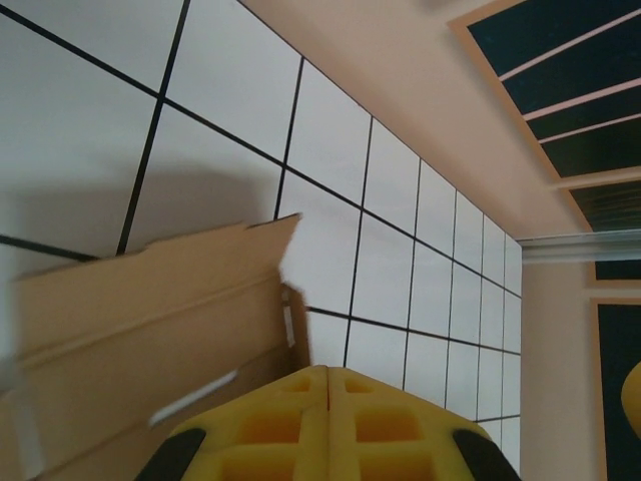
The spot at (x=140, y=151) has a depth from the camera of 21.9 centimeters.
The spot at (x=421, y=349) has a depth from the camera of 43.2 centimeters.
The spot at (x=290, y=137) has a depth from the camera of 30.6 centimeters.
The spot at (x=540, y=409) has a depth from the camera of 69.5 centimeters.
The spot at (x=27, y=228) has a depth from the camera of 17.7 centimeters.
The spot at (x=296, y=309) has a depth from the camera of 28.2 centimeters.
